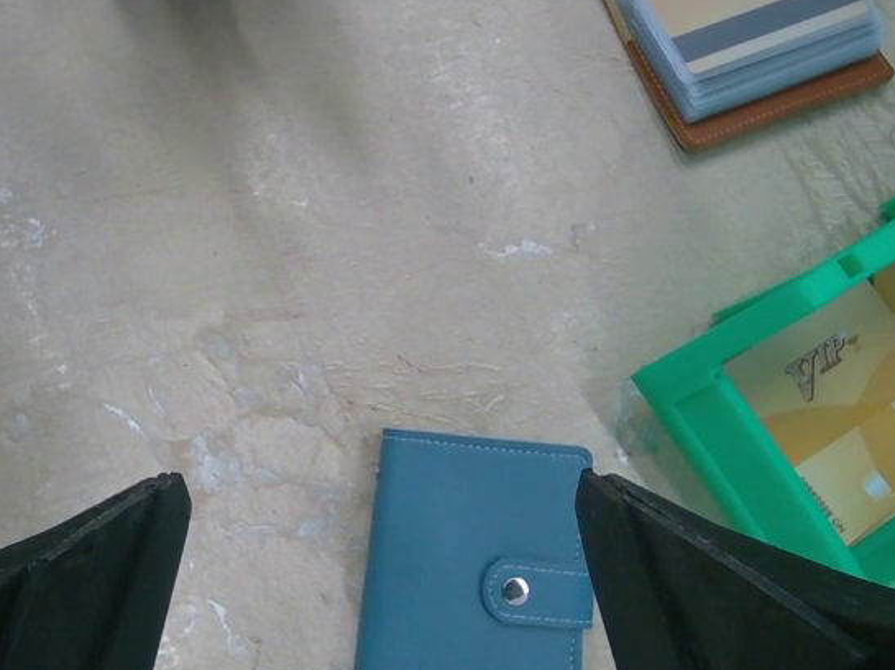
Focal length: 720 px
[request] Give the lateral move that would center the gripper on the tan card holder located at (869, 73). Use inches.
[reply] 8 to the right
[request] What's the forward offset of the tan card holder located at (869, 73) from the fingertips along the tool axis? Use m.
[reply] 0.20
